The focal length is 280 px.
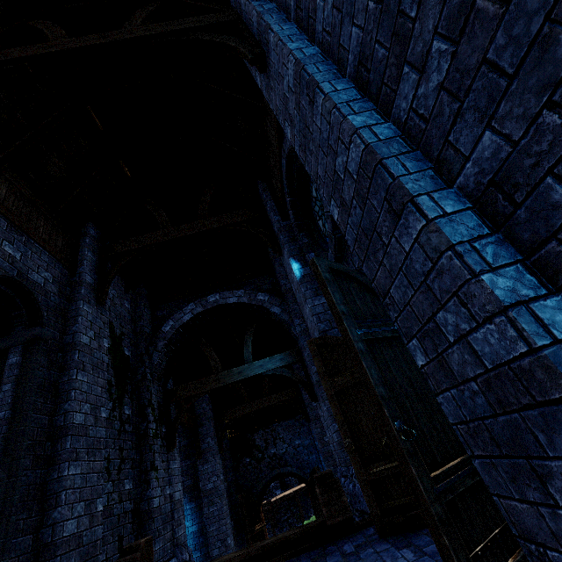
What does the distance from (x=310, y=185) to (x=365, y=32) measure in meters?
3.27

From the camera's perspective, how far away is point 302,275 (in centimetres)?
592

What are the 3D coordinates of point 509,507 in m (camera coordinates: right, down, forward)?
(1.22, 1.21, 1.49)

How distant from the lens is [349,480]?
6336 millimetres

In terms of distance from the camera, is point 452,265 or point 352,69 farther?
point 352,69

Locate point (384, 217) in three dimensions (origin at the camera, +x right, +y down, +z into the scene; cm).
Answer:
(70, -43, 190)

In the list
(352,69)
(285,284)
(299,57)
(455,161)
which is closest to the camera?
(455,161)

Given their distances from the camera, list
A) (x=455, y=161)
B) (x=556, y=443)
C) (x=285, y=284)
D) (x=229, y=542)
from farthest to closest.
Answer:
(x=229, y=542)
(x=285, y=284)
(x=455, y=161)
(x=556, y=443)

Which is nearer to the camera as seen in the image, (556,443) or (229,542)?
(556,443)

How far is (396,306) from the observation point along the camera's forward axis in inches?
81.7

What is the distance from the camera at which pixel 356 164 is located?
6.75 feet

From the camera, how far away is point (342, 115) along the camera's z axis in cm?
212

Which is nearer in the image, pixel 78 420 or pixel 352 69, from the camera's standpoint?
pixel 352 69

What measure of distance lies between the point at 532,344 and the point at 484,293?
0.86 ft

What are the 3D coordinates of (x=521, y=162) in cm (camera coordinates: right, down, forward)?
(105, -52, 123)

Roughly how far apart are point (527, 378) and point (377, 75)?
2083mm

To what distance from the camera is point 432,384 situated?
74.6 inches

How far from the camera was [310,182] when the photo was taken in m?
5.21

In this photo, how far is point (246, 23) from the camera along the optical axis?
4043 millimetres

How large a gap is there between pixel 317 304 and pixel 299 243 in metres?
1.36

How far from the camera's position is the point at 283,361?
29.5 feet

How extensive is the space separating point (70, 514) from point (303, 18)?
7070 mm

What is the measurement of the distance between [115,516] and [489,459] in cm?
688
